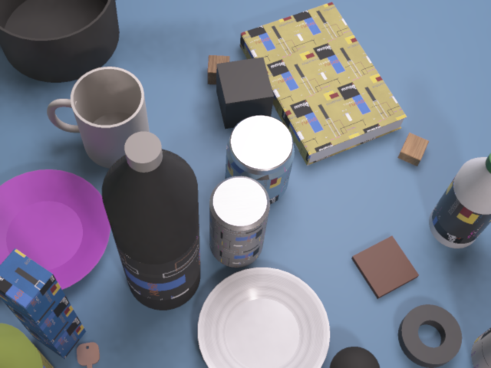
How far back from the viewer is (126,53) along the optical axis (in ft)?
3.305

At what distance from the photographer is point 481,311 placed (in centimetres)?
86.0

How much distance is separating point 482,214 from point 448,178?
0.143 m

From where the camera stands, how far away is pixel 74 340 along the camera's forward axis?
2.651 feet

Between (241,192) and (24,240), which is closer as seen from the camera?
(241,192)

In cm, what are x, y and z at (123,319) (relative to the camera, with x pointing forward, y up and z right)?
(83.6, -15.8, -14.2)

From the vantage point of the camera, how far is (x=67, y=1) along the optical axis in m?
1.039

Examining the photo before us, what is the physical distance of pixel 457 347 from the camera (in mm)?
819

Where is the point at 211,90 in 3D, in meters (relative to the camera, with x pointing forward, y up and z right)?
(0.986, 0.129, -0.047)

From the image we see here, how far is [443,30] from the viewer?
1.052m

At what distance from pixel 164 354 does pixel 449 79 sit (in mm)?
548

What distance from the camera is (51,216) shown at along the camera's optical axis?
2.907ft

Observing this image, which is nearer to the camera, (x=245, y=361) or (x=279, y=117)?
(x=245, y=361)

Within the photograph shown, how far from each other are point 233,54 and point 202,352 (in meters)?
0.429

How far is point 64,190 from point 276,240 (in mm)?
273

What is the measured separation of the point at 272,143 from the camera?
2.747 feet

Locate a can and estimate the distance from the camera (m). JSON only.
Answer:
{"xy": [238, 221], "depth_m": 0.766}

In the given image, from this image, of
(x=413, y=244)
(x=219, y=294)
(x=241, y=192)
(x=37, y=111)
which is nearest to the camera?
(x=241, y=192)
